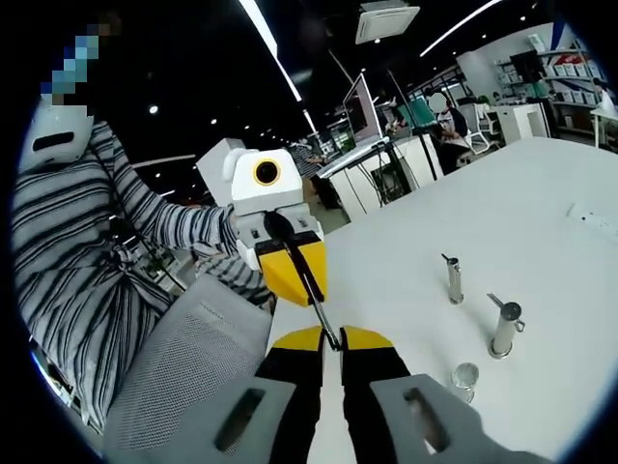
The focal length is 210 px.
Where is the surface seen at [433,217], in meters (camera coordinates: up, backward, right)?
(0.044, -0.398, 0.243)

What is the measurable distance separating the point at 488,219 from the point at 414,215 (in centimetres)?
18.7

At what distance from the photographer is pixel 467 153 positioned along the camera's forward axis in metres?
1.746

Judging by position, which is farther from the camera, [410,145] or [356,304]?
[410,145]

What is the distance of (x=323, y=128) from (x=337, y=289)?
4.708 m

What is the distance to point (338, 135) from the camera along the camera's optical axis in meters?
4.175

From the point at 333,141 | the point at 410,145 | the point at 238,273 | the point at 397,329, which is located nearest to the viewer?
the point at 397,329

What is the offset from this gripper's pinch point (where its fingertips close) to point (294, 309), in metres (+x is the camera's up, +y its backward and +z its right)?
(-0.071, -0.231, -0.052)

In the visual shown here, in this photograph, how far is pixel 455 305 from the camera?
0.199 m

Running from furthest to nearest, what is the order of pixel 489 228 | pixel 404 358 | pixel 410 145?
pixel 410 145 → pixel 489 228 → pixel 404 358

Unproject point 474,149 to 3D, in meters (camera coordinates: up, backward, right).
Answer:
(1.024, -1.727, 1.787)

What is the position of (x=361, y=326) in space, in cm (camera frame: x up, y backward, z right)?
(-11.9, -25.3, 5.4)

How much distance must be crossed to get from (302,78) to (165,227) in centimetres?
403.1

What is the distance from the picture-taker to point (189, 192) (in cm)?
435.0

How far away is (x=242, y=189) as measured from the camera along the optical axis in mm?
192

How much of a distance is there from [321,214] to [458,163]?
2.647m

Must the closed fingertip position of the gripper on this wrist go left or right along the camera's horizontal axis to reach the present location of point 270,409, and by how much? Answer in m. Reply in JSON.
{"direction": "left", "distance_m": 0.019}

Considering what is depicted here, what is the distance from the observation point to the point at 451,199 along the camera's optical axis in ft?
1.378

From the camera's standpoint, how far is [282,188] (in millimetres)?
206

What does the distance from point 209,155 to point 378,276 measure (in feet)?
15.313

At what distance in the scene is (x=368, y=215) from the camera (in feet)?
1.922

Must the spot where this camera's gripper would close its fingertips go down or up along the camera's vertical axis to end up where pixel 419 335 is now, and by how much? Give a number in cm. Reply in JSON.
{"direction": "down", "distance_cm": 5.1}

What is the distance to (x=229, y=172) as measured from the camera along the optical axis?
0.203 metres

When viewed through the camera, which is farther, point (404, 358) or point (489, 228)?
point (489, 228)

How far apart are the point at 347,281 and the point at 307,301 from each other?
9.71 inches

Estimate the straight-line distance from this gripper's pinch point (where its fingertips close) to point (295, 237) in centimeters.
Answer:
8.0

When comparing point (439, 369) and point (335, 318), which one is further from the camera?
point (335, 318)
